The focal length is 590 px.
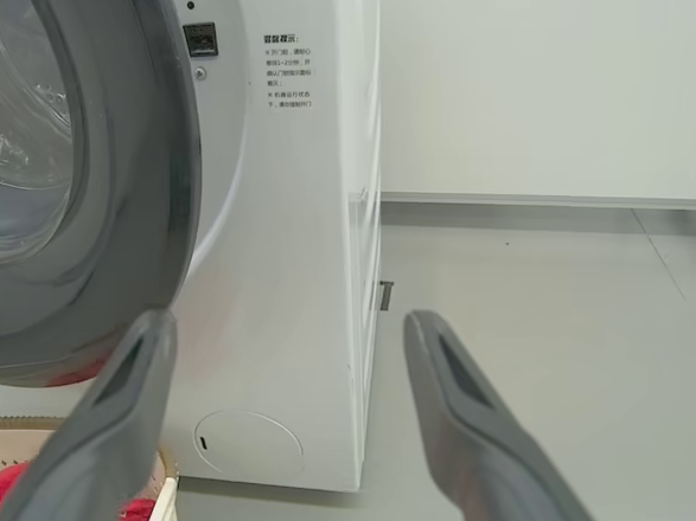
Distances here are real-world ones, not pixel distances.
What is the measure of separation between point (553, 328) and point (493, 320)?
78 mm

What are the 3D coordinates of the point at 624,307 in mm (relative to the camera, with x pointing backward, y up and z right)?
(-886, -68, 389)

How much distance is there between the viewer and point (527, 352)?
2.625 ft

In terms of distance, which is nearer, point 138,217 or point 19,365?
point 138,217

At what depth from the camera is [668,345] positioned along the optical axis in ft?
2.669

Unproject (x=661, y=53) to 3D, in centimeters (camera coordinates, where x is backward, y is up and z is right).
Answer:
(-89.0, 28.4, 42.7)

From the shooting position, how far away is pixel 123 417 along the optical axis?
0.253ft

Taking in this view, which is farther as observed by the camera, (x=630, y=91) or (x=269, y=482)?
(x=630, y=91)

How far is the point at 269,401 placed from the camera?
504mm

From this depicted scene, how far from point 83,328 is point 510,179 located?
0.788 meters

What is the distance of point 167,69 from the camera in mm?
278

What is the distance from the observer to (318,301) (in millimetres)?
444

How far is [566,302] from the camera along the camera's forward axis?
89.8 centimetres

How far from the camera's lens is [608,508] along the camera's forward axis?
1.921 feet

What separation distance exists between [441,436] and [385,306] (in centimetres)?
80.6

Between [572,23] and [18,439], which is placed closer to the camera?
[18,439]

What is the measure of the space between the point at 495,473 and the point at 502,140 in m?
0.957
